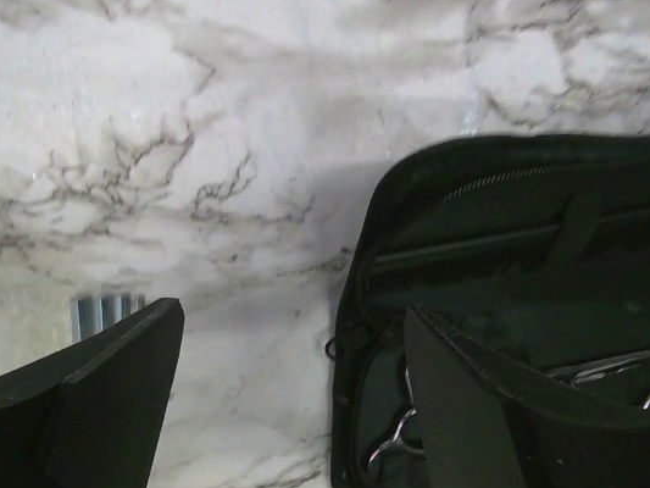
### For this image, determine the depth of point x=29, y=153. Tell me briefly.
The distance from the camera to point x=29, y=153 is 7.1 inches.

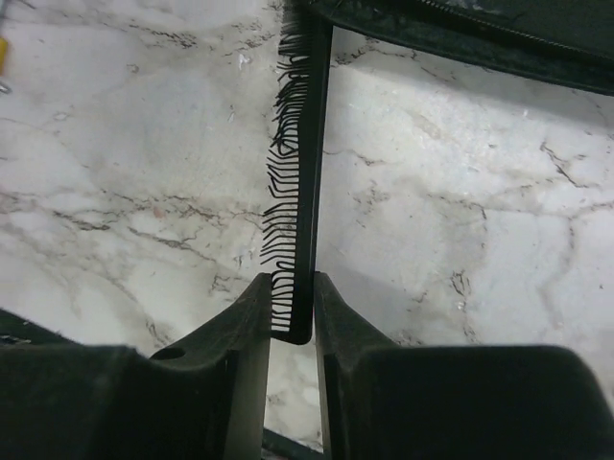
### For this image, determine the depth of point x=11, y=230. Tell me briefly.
The distance from the camera to point x=11, y=230 is 7.7 inches.

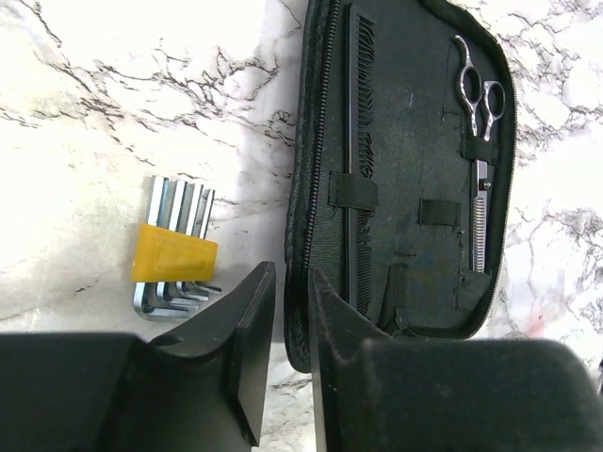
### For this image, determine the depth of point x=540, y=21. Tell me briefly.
The distance from the camera to point x=540, y=21 is 11.9 inches.

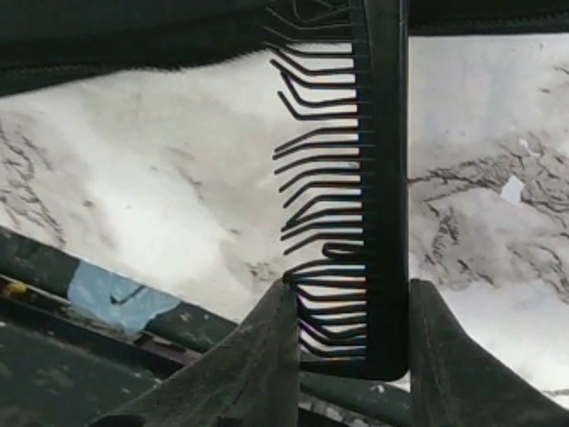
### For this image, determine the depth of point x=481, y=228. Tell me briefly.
The distance from the camera to point x=481, y=228 is 6.9 inches.

